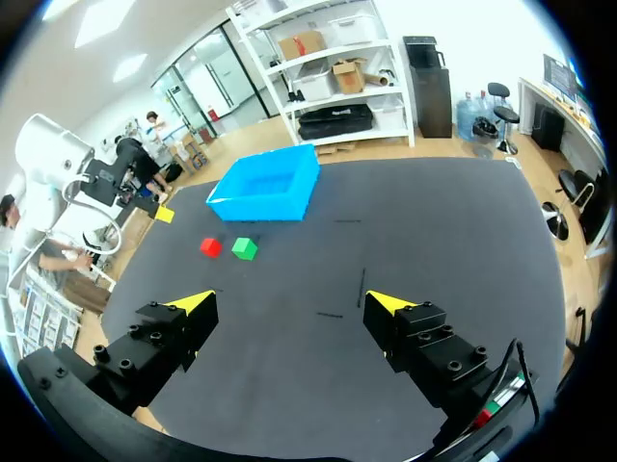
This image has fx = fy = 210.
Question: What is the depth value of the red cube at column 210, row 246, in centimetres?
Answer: I'd say 40.3 cm.

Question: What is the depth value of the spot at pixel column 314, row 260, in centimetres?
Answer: I'd say 32.1 cm.

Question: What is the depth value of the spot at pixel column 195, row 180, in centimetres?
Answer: I'd say 267.7 cm.

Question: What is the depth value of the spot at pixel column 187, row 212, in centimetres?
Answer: I'd say 60.4 cm.

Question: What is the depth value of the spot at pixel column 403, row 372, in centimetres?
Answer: I'd say 16.4 cm.

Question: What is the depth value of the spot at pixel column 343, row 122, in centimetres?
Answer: I'd say 163.7 cm.

